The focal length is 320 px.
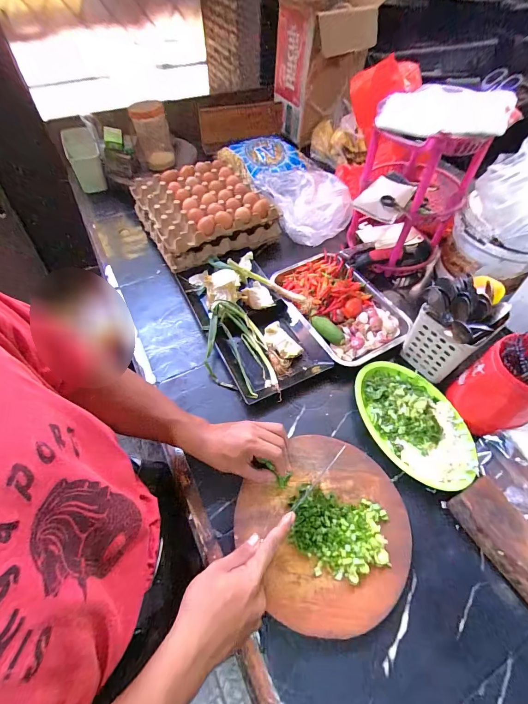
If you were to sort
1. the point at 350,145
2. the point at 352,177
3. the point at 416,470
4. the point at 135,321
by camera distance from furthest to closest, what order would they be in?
the point at 350,145 > the point at 352,177 > the point at 135,321 > the point at 416,470

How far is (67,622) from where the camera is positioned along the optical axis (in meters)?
0.407

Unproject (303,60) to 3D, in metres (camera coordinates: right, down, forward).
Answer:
(0.126, -0.932, 1.020)

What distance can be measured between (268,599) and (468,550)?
0.305 meters

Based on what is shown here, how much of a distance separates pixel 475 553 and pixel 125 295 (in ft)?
2.740

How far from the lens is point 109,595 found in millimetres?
432

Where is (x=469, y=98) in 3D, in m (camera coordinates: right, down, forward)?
(0.385, -0.475, 0.599)

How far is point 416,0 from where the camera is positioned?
4.605 ft

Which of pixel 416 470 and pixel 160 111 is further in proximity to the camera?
pixel 160 111

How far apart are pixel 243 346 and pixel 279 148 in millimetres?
735

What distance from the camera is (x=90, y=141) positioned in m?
0.984

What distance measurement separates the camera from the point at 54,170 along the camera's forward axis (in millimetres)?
1014

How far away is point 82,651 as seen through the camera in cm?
39.7

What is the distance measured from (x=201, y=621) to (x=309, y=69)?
1.410m

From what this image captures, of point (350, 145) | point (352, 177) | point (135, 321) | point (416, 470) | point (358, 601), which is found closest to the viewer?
point (358, 601)

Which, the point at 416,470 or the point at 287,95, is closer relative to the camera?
the point at 416,470

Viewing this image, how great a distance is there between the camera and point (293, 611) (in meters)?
0.421

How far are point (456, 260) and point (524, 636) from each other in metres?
0.659

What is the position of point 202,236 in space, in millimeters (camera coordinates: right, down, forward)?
(-146, -272, 754)

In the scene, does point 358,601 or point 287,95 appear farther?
point 287,95

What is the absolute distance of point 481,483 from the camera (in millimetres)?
500

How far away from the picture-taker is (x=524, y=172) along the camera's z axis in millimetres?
554

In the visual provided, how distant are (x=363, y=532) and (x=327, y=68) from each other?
1.314 meters
